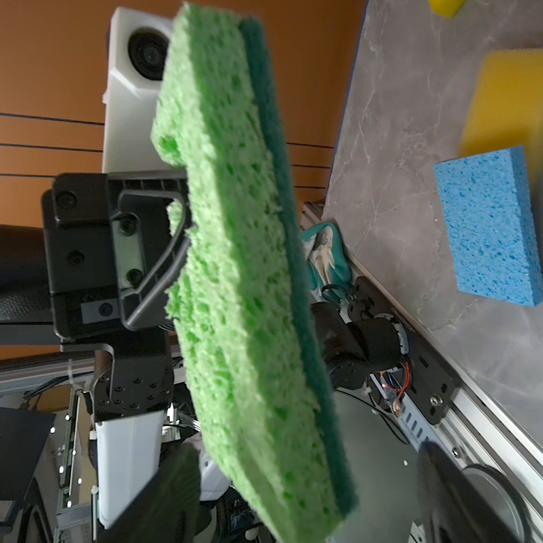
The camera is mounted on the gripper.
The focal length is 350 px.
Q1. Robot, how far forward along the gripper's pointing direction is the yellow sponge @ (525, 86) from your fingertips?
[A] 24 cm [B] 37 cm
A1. [A] 24 cm

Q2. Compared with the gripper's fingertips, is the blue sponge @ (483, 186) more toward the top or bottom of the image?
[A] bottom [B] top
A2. [B] top

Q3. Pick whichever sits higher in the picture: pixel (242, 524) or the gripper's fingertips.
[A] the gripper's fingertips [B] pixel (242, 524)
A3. [A] the gripper's fingertips

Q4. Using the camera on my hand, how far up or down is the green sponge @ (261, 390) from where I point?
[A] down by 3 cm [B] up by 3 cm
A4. [B] up by 3 cm

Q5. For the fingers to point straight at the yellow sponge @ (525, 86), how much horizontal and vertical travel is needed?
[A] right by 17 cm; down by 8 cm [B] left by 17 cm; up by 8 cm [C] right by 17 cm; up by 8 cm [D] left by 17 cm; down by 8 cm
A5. [C] right by 17 cm; up by 8 cm

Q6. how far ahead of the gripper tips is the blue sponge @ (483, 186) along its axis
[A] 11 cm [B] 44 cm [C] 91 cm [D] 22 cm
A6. [D] 22 cm

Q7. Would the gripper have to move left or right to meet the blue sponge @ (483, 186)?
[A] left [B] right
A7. [B] right

